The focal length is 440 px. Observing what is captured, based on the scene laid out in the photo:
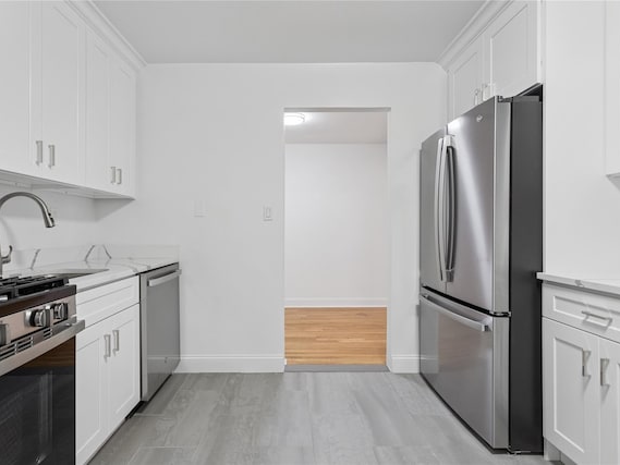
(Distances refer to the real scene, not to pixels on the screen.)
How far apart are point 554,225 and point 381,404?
1.45 metres

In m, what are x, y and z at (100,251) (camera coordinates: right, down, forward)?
(-1.59, 0.14, 3.27)

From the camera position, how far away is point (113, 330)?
2140 millimetres

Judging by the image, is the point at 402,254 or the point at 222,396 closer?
the point at 222,396

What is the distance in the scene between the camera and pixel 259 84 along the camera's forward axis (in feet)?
11.0

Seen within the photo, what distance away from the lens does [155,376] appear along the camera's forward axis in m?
2.71

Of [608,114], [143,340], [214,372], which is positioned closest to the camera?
[608,114]

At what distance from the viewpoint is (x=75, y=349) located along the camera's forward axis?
1.67 meters

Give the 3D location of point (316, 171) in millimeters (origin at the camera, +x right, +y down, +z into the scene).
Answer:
(90, -876, 6288)

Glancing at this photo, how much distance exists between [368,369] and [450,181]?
64.6 inches

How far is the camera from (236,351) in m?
3.36

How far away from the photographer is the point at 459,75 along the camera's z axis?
3.13 m

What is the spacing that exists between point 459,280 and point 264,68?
2123 millimetres

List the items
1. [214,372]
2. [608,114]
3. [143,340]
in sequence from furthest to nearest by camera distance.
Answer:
[214,372], [143,340], [608,114]

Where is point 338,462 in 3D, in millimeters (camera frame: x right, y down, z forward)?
(130, 1068, 2041)

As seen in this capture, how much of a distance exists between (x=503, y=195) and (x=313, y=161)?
4.33 meters

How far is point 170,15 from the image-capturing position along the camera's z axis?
2571 mm

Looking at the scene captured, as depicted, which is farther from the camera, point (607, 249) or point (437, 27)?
point (437, 27)

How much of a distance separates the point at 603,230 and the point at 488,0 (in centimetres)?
137

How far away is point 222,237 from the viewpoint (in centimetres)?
336

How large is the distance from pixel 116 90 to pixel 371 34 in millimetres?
1727

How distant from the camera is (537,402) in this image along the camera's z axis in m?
2.13

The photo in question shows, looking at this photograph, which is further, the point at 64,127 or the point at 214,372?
the point at 214,372
